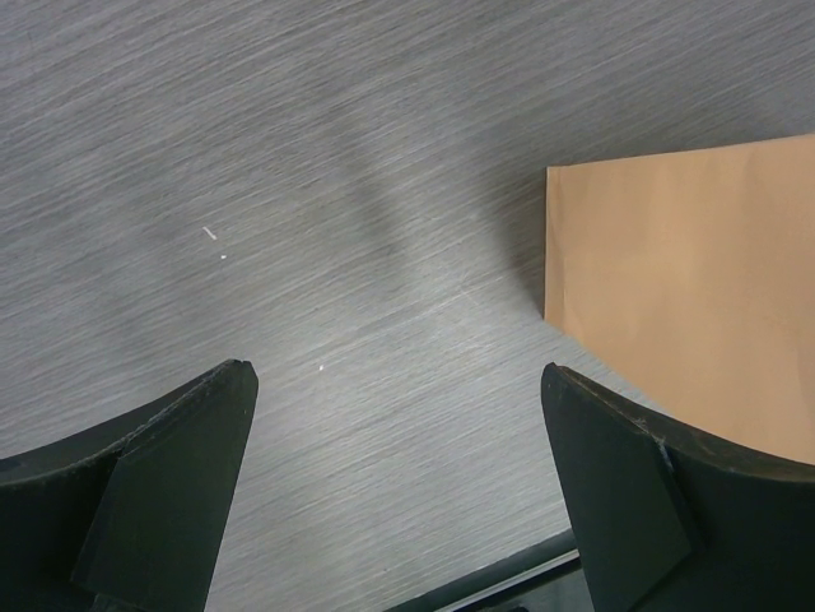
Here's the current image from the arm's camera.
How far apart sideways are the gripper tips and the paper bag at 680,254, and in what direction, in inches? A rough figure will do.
right by 5 inches
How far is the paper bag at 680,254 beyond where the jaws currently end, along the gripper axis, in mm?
~65 millimetres
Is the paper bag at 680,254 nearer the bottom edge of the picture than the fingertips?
no
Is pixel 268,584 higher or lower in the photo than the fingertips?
lower
